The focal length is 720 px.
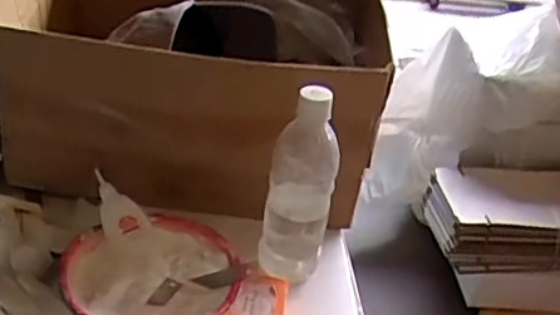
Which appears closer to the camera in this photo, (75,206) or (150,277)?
(150,277)

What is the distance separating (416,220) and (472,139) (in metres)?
0.347

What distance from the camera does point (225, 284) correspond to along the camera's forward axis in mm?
649

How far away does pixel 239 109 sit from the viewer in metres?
0.743

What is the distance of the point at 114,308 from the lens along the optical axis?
0.628 metres

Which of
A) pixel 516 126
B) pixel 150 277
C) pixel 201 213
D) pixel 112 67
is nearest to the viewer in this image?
pixel 150 277

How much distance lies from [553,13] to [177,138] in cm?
133.1

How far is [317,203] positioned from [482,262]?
1.050 m

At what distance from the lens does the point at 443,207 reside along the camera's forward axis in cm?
165.9

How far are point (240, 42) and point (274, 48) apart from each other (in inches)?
2.47

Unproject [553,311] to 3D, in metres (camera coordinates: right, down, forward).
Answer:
(0.603, 0.345, 1.646)

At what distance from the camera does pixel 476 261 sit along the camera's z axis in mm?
1627

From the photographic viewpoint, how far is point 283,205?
704mm

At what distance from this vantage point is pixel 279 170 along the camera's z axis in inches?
27.15

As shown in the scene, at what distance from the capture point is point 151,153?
0.771 metres

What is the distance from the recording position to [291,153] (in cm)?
67.3

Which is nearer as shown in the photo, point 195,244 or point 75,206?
point 195,244

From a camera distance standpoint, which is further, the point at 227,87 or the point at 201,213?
the point at 201,213

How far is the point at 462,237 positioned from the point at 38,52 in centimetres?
112.1

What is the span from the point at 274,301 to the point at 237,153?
18.5 cm

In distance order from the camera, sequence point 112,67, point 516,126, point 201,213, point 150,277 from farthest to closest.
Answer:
point 516,126 > point 201,213 > point 112,67 > point 150,277

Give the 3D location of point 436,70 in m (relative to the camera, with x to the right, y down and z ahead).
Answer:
(0.386, -0.215, 1.849)

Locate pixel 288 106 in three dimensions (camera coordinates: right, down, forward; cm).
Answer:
(0.7, -5.2, 73.8)
